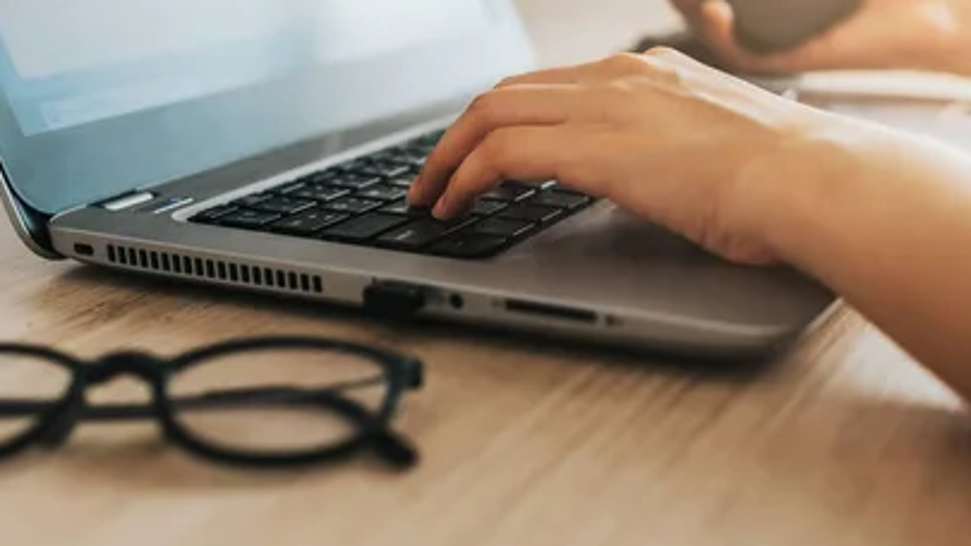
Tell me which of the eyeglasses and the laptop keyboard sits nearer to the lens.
eyeglasses
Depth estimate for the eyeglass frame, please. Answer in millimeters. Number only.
479
